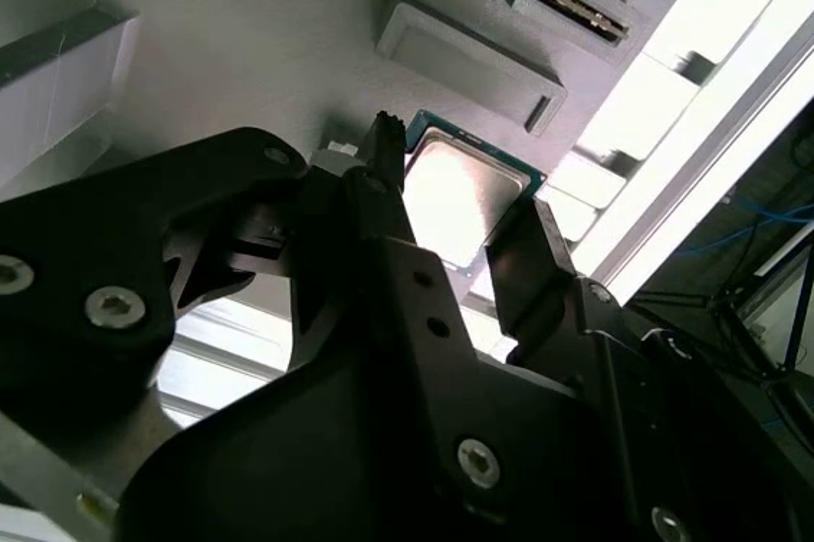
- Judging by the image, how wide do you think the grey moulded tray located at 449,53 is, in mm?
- ~17mm
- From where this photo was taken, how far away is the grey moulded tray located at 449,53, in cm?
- ~16.8cm
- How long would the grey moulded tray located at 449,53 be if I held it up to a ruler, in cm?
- ~5.8cm
